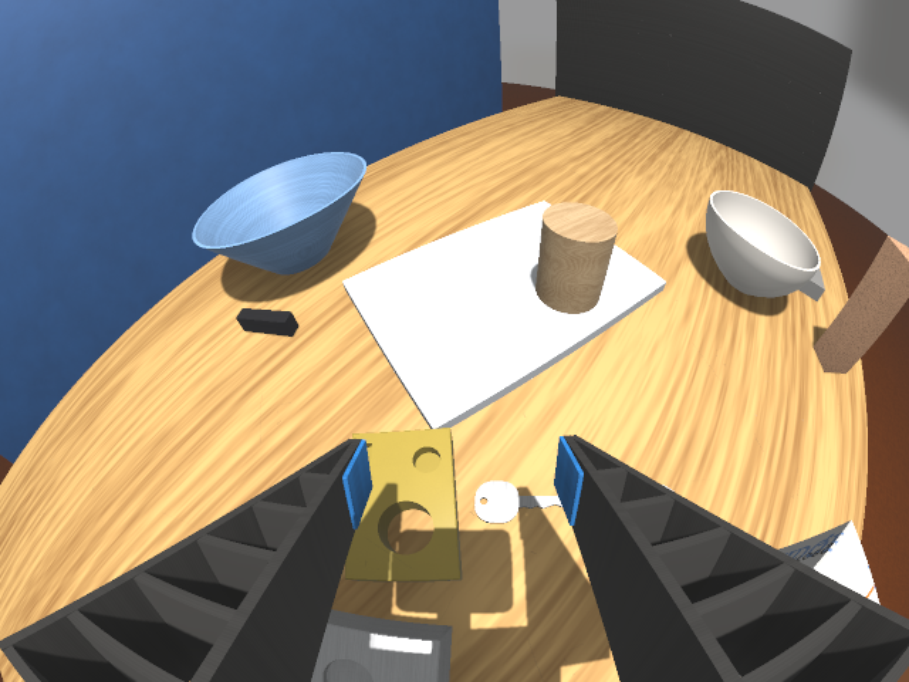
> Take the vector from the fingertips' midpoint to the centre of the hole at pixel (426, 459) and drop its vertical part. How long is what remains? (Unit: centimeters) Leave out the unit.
3.4
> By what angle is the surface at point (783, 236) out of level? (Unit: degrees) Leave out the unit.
76
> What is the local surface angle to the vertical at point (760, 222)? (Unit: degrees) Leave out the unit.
16
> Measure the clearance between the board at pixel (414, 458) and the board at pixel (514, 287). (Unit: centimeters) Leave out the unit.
0.4
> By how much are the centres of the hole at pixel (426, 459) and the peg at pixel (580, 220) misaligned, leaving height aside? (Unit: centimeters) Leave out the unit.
15.9
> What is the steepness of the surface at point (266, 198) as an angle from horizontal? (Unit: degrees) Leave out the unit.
54
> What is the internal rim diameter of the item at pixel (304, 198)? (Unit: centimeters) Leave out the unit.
16.7
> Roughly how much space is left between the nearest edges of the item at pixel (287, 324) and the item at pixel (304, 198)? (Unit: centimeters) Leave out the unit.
3.9
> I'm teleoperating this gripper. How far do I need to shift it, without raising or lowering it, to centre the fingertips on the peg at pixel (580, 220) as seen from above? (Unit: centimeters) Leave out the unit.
17.1
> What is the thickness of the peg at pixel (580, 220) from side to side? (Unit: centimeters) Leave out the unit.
4.9
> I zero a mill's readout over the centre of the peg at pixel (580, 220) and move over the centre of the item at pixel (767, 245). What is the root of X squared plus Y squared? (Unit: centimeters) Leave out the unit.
19.8
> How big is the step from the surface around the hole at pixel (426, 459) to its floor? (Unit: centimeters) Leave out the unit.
0.8
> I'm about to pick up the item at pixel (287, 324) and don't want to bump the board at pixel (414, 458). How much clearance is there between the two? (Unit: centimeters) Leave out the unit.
11.3
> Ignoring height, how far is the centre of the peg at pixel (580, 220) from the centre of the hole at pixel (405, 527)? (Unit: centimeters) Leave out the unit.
19.2
